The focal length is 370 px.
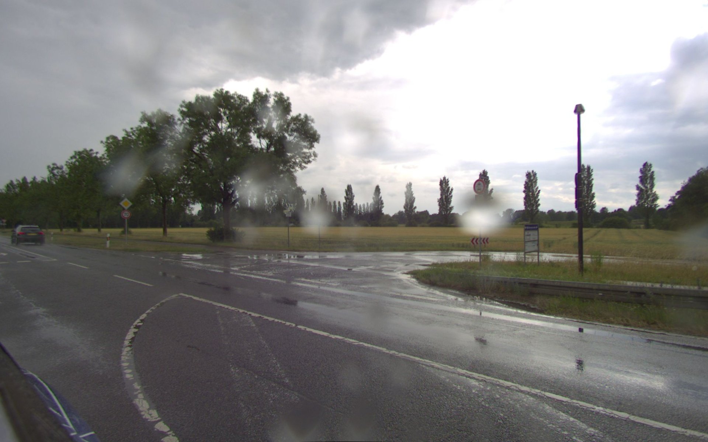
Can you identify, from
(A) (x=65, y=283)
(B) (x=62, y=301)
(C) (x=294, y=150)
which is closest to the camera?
(B) (x=62, y=301)

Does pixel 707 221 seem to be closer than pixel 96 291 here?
No

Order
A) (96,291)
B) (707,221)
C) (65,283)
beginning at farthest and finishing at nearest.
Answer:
(707,221) → (65,283) → (96,291)

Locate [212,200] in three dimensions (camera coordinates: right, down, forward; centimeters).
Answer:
(-1140, -156, 3085)

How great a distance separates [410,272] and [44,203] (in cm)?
8873

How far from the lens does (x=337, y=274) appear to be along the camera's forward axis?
12231 millimetres

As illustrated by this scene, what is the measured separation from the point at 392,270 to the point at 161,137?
22.1m

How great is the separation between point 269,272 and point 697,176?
262 ft

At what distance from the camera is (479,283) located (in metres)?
9.08

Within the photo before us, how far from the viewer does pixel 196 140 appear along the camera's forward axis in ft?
99.0

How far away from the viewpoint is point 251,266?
575 inches

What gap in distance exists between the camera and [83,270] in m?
12.3

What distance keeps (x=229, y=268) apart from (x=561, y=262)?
13687mm

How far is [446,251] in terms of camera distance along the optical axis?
27.0 meters

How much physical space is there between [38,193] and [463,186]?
92795 millimetres

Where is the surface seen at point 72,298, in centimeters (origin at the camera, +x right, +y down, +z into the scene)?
(-567, 158, 755)

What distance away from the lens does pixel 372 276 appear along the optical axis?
11.7 metres

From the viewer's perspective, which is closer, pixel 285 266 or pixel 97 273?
pixel 97 273

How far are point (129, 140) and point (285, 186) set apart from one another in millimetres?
22213

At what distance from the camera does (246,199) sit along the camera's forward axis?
38.3 meters

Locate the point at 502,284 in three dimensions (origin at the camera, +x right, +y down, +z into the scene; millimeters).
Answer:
(3680, 1519, 8814)

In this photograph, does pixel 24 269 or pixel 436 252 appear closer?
pixel 24 269

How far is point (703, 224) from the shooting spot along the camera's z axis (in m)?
69.2
